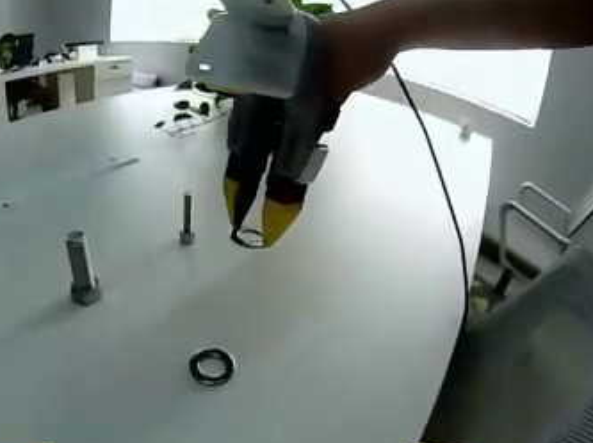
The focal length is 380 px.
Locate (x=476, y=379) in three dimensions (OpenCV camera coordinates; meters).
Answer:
(0.177, 0.137, 0.305)

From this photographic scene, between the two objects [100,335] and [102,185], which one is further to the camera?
[102,185]

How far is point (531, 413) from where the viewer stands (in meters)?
0.23

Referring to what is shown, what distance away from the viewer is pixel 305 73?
231 mm

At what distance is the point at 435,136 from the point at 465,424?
1.26m

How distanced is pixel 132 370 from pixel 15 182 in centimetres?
47.0

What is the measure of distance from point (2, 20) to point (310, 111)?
4.72 meters

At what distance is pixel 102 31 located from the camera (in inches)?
129.17

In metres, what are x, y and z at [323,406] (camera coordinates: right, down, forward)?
(0.024, 0.133, 0.251)

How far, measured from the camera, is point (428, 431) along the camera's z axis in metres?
0.26

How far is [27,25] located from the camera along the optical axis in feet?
10.52

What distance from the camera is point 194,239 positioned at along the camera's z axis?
1.373ft

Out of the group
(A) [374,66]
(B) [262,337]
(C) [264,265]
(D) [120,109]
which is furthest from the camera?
(D) [120,109]

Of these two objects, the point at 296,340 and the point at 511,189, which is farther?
the point at 511,189

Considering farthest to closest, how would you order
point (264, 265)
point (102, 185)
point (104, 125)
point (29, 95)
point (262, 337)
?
point (29, 95) → point (104, 125) → point (102, 185) → point (264, 265) → point (262, 337)

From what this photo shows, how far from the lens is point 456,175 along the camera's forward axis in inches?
35.94

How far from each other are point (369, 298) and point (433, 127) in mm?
1358

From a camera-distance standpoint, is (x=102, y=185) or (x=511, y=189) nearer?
(x=102, y=185)

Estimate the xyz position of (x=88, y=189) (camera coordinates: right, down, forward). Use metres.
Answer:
(-0.307, -0.058, 0.504)

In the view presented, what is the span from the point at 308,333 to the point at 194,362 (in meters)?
0.10

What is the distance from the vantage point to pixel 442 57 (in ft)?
7.11

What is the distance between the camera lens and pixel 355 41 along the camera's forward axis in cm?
24.7

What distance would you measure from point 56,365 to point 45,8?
502.7 centimetres
